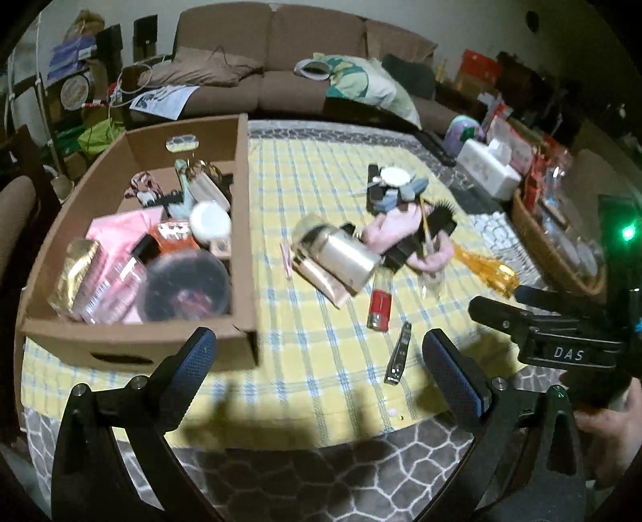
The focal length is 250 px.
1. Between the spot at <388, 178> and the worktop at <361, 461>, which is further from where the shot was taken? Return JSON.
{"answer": "spot at <388, 178>"}
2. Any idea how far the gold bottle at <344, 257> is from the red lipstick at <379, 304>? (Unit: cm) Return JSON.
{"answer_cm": 6.4}
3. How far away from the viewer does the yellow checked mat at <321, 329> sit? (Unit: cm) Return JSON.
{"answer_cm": 23.8}
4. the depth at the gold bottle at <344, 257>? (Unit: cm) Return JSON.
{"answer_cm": 25.3}
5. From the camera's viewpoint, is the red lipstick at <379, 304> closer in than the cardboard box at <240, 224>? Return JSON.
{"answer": false}
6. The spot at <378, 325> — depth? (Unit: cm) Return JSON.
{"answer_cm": 24.4}
